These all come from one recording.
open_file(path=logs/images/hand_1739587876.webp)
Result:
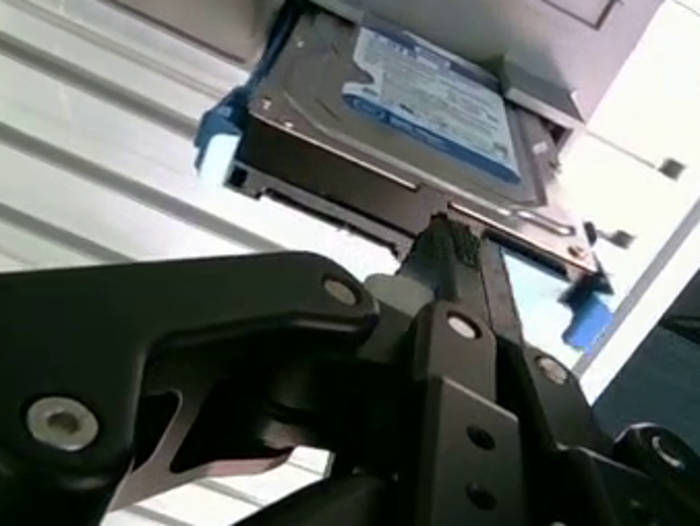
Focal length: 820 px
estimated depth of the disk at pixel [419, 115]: 0.25m
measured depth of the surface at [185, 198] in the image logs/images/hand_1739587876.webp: 0.39m
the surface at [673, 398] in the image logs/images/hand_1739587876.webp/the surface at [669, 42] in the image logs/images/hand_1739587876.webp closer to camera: The surface at [669, 42] in the image logs/images/hand_1739587876.webp
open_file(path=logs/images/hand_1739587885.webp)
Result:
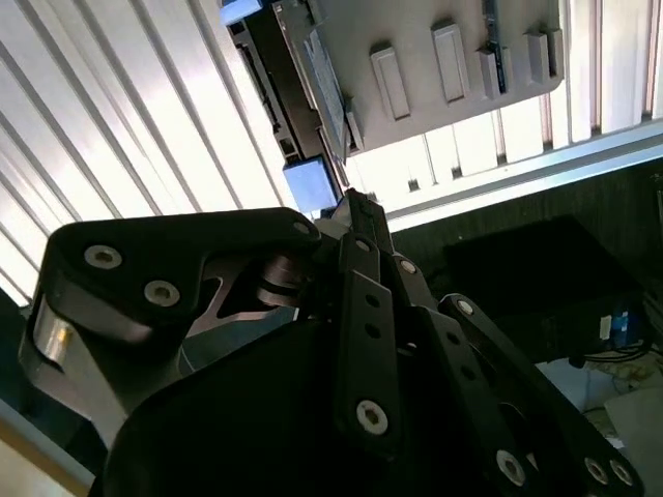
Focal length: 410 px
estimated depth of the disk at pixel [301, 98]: 0.19m
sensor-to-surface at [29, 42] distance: 0.31m
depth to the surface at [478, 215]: 1.29m
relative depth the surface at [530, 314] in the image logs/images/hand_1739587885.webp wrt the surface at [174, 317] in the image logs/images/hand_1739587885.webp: 0.98m
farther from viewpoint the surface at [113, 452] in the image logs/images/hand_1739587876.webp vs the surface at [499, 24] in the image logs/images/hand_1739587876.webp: The surface at [499, 24] in the image logs/images/hand_1739587876.webp
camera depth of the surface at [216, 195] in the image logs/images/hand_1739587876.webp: 0.39m
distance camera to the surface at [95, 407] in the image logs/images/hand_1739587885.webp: 0.07m
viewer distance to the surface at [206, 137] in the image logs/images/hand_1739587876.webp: 0.20m
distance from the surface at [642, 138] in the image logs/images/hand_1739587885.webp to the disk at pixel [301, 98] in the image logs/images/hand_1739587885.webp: 0.32m
